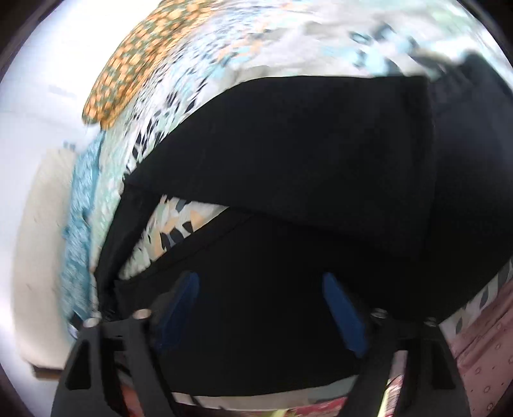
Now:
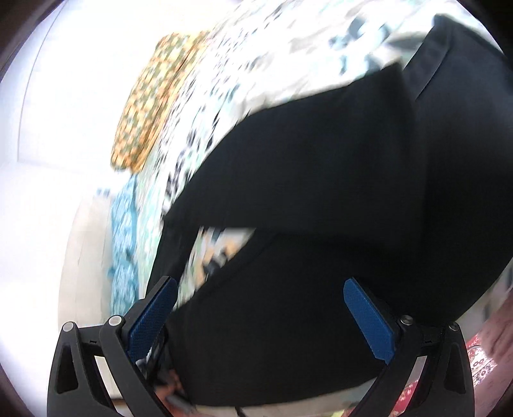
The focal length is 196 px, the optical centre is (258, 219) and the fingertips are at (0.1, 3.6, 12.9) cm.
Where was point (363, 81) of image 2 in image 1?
[385, 79]
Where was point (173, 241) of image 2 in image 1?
[133, 205]
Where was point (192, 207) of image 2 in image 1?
[159, 172]
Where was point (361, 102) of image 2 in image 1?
[378, 100]
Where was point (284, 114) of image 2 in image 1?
[286, 89]
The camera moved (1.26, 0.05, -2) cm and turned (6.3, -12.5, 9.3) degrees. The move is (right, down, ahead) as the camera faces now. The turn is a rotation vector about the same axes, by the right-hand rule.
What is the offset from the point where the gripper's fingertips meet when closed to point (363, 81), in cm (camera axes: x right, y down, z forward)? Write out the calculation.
Match in image 1: (385, 79)
Lens distortion: large, but it has little effect on this depth
Corrected for the turn = (385, 79) rotated by (-6.3, 12.5, -9.3) degrees = (415, 66)
Parallax in x = 415 - 363 = 52 px
Pixels from centre = 415 - 258 = 157 px
Depth = (focal length * move right - pixels from centre * move ahead) / parallax = (196 * 1.26 - 157 * (-2)) / 52 = (246.96 - (-314)) / 52 = 560.96 / 52 = 10.8 cm
Right of the camera ~ 8.2 cm
Down from the camera ~ -10.8 cm
Offset = (right, down, depth) - fingertips = (8.2, -10.8, 10.8) - (0.1, 3.6, 12.9) = (8.1, -14.4, -2.1) cm
If I closed now, would that point be between the fingertips? no
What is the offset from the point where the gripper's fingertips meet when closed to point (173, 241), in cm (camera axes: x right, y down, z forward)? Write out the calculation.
Match in image 1: (133, 205)
Lens distortion: too large to triangulate
Estimated depth ~ 32.6 cm
Right of the camera ~ -15.3 cm
Down from the camera ~ 3.9 cm
Offset = (right, down, depth) - fingertips = (-15.3, 3.9, 32.6) - (0.1, 3.6, 12.9) = (-15.4, 0.3, 19.7) cm
If I closed now, would that point be between the fingertips? no
